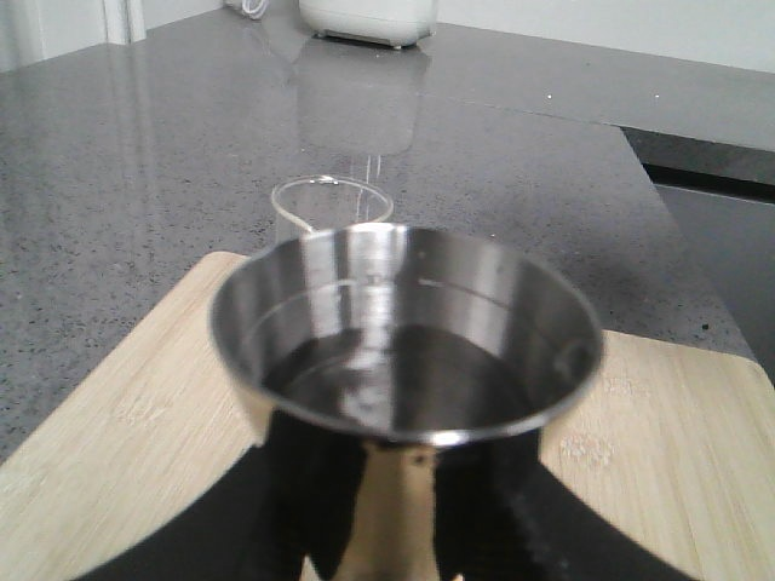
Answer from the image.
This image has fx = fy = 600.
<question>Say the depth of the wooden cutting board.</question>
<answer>The wooden cutting board sits about 23.1 centimeters away.</answer>
